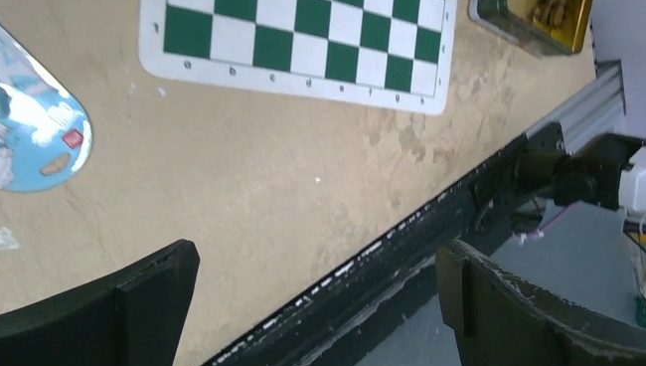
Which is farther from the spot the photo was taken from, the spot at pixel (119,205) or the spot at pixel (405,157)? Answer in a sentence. I think the spot at pixel (405,157).
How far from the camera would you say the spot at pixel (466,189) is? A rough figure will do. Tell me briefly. About 54 cm.
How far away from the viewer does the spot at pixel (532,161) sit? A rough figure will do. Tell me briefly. 55 cm.
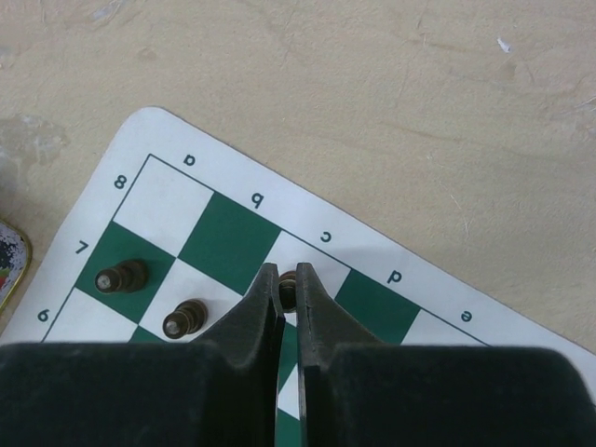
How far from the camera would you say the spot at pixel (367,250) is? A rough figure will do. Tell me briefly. About 19 cm.
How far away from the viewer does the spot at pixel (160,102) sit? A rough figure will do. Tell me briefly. 20 cm.
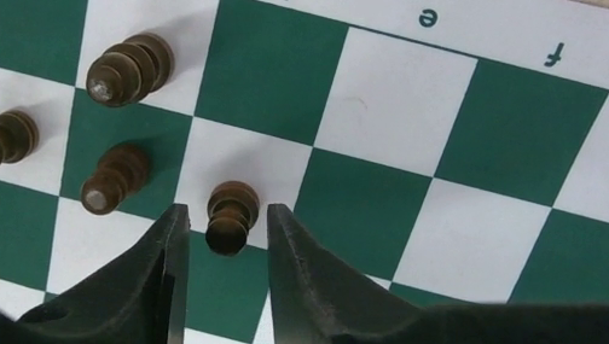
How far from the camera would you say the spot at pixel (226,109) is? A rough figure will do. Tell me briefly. About 15 cm.
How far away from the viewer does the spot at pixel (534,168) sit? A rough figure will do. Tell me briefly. 16 cm.
